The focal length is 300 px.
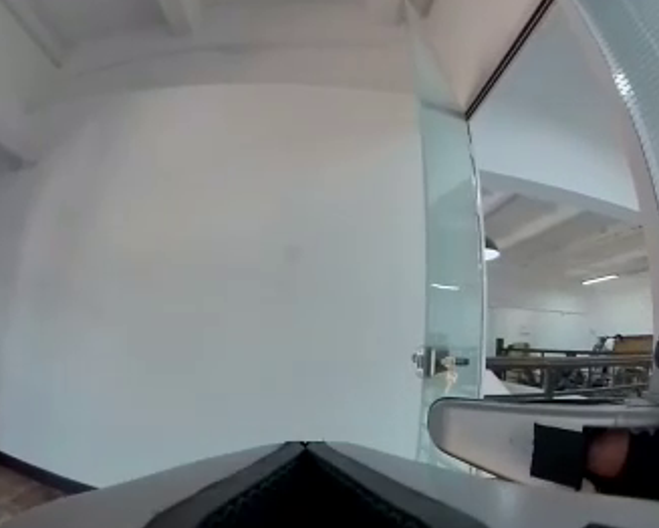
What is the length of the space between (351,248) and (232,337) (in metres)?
0.731

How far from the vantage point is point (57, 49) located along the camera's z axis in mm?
1573

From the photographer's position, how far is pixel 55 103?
1.545m

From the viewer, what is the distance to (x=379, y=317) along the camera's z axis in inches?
58.49

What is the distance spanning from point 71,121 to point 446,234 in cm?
228.2

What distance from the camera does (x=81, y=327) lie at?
4.101ft

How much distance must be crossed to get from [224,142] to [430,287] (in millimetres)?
1409

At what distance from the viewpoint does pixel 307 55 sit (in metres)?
1.790

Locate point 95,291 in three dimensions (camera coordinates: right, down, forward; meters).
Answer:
(-1.203, 0.121, 1.304)

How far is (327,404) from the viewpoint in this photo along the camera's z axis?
1.338m

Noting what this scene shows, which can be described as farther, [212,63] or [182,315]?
[212,63]

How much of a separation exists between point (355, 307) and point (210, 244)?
783 millimetres

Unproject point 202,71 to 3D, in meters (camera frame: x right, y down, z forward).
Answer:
(-0.775, -1.247, 1.684)

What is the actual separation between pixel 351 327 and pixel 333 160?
2.943 ft

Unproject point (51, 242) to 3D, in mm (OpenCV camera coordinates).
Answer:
(-1562, -156, 1325)

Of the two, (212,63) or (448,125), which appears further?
(212,63)

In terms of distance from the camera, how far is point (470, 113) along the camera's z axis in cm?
156.2

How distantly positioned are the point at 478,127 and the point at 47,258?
2612mm

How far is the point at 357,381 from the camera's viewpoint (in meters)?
1.387

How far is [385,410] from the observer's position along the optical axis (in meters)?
1.371

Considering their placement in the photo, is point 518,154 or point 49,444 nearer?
point 49,444
